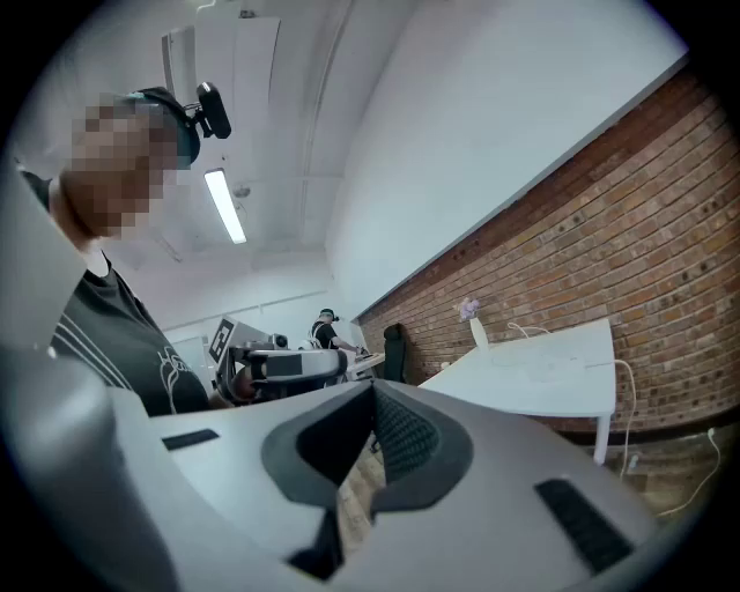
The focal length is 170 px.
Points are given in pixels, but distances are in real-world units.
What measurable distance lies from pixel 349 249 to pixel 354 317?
1.116 m

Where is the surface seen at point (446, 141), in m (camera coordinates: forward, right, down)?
(0.781, 0.450, -0.900)

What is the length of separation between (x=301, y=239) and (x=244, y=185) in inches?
59.54

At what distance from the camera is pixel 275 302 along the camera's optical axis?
279.7 centimetres

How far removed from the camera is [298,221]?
264.6 centimetres

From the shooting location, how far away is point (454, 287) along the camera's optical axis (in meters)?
1.191

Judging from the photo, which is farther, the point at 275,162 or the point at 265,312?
the point at 265,312

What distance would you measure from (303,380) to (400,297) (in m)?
1.721

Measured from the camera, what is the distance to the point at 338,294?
3265mm

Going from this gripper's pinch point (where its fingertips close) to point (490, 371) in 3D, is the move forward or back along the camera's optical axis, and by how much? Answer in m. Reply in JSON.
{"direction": "forward", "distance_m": 0.543}

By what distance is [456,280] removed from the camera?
1170 millimetres

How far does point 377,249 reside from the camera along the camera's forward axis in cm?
174.9

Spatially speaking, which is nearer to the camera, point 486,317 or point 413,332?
point 486,317

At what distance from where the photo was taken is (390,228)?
148.4cm

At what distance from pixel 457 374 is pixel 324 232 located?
313.9 centimetres

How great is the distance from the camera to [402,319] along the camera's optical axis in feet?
6.153

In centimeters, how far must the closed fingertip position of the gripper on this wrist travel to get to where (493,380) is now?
73.7

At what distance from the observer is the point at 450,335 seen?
1.318 m

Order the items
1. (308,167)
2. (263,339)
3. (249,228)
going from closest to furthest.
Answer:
(263,339), (308,167), (249,228)

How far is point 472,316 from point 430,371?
92.6cm

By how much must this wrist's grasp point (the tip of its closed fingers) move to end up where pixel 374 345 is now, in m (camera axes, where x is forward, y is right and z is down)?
(2.637, 0.063, 0.774)

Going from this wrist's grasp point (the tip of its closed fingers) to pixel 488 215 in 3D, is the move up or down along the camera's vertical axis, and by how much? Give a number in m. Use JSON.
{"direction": "up", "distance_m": 0.458}

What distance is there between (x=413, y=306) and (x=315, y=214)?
216.5 centimetres

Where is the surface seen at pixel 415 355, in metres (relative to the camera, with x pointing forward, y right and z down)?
(1.805, 0.492, 0.671)

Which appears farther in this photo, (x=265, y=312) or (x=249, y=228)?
(x=265, y=312)

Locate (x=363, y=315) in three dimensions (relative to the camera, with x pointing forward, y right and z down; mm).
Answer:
(2832, -114, 345)

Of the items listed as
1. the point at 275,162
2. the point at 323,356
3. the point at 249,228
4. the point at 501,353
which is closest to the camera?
the point at 323,356
